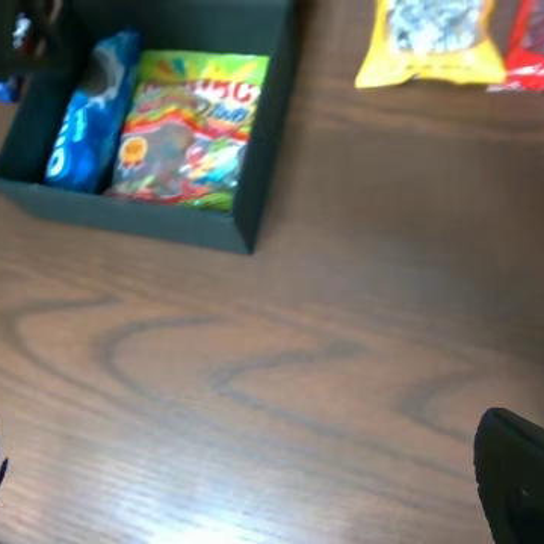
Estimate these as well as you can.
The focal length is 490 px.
Ignoring horizontal offset, is the blue Oreo packet at (x=86, y=144) down or up from the yellow packet at (x=432, y=44) in the frame?
Answer: down
From the yellow packet at (x=432, y=44), is the gripper toward the left or right edge of the image?
Answer: left
Moving the blue Oreo packet at (x=86, y=144) toward the yellow packet at (x=432, y=44): is that a move to the left or to the right in this view?
Answer: right
